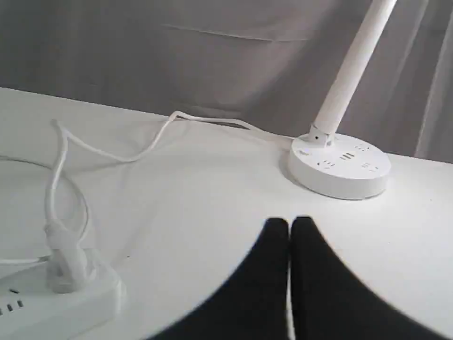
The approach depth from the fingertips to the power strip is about 14 centimeters.
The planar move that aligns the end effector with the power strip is 17 centimeters left and 14 centimeters down.
